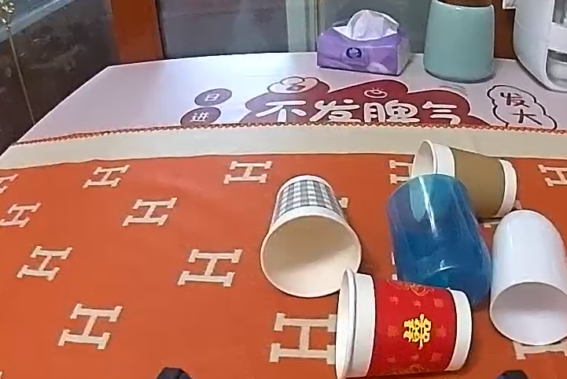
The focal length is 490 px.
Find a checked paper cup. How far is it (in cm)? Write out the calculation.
Position in the image: (309, 243)
Edges: (269, 225), (362, 254)
Span in pixels = sqrt((362 - 269)**2 + (254 - 225)**2) = 97 px
Physical span ~ 7.3 cm
Distance = focal length * physical span / span in pixels = 490 * 7.3 / 97 = 36.9 cm
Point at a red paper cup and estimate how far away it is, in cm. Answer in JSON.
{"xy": [407, 328], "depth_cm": 28.4}
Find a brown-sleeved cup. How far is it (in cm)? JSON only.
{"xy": [473, 187], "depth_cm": 40.9}
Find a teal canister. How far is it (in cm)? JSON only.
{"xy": [458, 34], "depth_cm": 67.8}
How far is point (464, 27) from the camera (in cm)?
67.0
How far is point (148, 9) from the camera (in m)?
0.79
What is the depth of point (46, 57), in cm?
93.7
